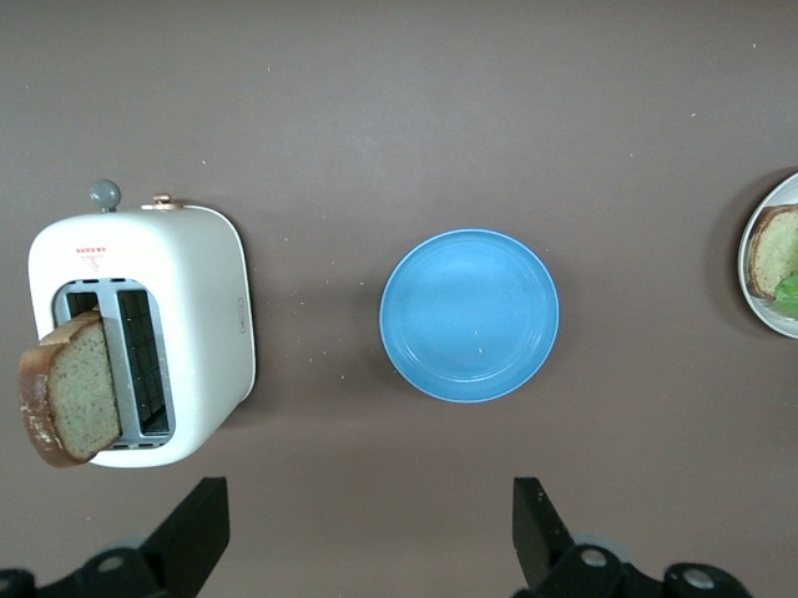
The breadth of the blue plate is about 7.9 inches.
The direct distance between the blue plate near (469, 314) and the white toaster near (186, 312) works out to 11.7 inches.
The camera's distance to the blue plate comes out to 21.7 inches.
